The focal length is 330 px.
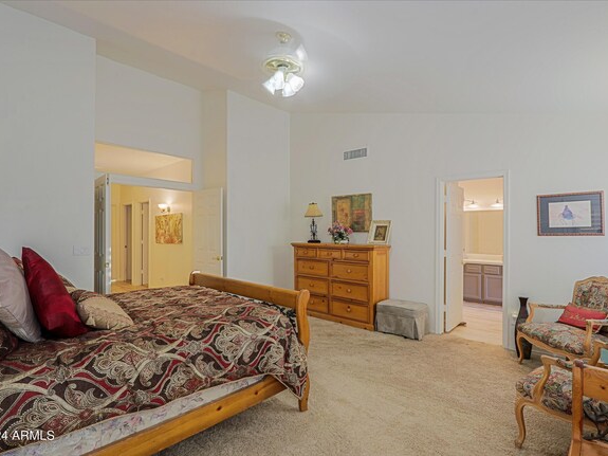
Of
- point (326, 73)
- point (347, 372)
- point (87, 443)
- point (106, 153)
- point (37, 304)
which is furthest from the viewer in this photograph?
point (106, 153)

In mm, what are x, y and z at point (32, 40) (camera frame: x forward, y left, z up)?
(3479, 2777, 1918)

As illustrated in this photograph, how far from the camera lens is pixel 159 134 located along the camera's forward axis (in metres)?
4.93

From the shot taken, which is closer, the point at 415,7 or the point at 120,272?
the point at 415,7

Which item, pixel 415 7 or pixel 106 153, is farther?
pixel 106 153

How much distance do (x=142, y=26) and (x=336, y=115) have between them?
2.90 meters

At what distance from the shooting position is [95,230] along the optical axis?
444cm

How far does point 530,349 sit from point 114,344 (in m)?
3.75

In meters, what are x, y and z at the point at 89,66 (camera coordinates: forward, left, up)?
(3.86, 2.45, 1.85)

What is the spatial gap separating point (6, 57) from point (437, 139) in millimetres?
4793

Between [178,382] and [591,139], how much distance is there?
4205mm

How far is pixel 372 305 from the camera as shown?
14.3ft

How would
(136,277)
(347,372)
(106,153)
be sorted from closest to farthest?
1. (347,372)
2. (106,153)
3. (136,277)

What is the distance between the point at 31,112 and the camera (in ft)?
11.4

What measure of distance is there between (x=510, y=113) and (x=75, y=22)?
4837 mm

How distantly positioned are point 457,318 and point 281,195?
3449 mm

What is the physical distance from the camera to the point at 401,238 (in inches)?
181

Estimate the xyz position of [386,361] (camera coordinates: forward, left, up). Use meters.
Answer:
(3.35, -0.86, -1.38)

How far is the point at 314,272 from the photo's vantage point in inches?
198

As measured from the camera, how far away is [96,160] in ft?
21.6

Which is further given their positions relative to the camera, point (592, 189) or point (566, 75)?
point (592, 189)

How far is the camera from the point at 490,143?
12.6ft

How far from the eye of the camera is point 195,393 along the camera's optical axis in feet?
6.13
